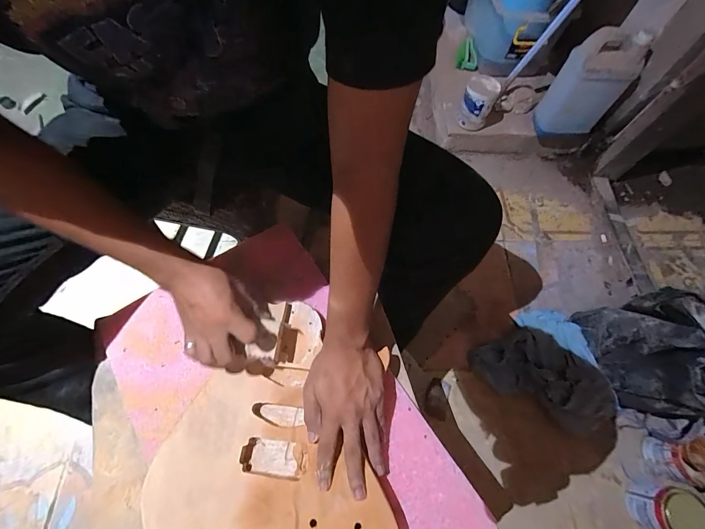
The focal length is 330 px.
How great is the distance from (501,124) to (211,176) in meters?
1.101

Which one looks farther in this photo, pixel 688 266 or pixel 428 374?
pixel 688 266

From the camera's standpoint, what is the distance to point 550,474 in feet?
2.609

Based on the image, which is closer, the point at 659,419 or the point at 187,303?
the point at 187,303

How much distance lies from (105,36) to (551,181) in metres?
1.323

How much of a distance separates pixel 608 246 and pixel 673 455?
0.593 m

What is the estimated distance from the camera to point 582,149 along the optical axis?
1200 mm

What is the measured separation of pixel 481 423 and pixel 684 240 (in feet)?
3.229

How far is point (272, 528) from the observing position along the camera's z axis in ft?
1.217

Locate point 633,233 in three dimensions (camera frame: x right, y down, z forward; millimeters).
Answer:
(936, -102, 1096)

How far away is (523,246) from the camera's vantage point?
3.654 ft

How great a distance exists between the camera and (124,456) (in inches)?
17.73

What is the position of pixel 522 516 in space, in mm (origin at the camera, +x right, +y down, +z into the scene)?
(406, 603, 788)

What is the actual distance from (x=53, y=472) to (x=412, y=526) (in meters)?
0.870

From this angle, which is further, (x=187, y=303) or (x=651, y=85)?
(x=651, y=85)

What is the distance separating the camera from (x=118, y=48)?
0.885ft

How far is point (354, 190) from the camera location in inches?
12.44

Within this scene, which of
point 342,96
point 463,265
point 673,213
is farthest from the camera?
point 673,213

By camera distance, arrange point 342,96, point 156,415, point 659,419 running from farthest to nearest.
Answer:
1. point 659,419
2. point 156,415
3. point 342,96

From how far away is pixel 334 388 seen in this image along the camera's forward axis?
1.330 feet

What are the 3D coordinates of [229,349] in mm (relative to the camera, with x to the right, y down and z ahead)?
(-148, 102, 397)

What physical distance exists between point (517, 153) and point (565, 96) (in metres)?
0.219

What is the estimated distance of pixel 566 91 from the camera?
1003mm
